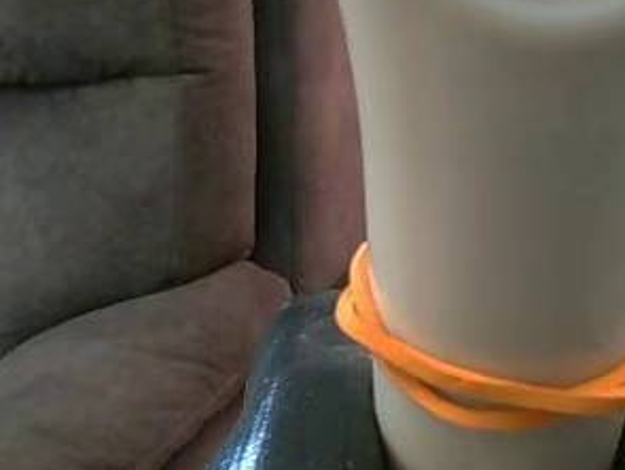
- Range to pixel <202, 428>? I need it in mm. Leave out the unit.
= 737
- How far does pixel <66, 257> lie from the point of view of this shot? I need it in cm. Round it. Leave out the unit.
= 83
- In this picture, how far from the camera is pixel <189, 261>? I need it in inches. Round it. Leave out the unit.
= 33
